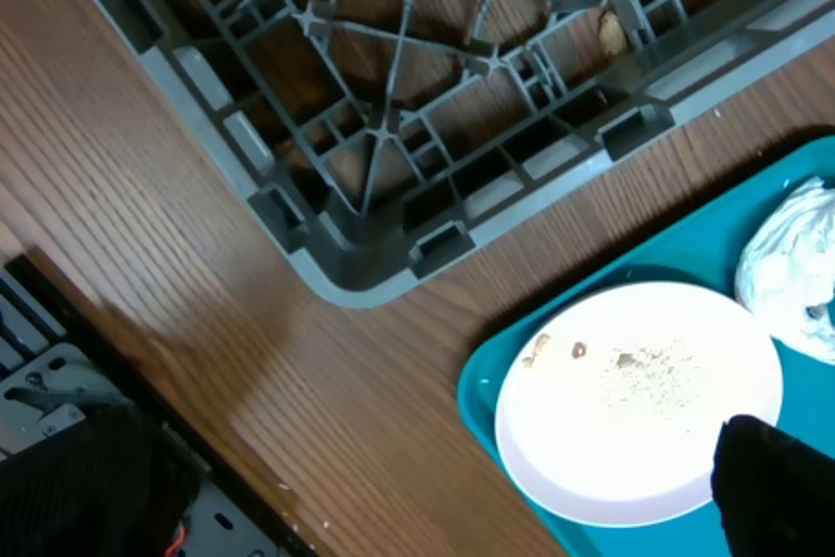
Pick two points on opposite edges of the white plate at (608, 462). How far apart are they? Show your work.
Real size ≈ 18.4 cm
Edge pixels: (545, 506), (724, 297)
Size in the image = √((724 − 545)² + (506 − 297)²) = 275 px
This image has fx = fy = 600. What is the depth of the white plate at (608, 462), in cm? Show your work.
Depth = focal length × real size ÷ size in the image = 600 × 18.4 ÷ 275 = 40.1 cm
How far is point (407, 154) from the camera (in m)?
0.330
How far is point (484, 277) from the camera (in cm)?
37.0
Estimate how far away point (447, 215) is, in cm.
28.0
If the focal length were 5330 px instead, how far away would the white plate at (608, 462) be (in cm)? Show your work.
Depth = focal length × real size ÷ size in the image = 5330 × 18.4 ÷ 275 = 356.6 cm
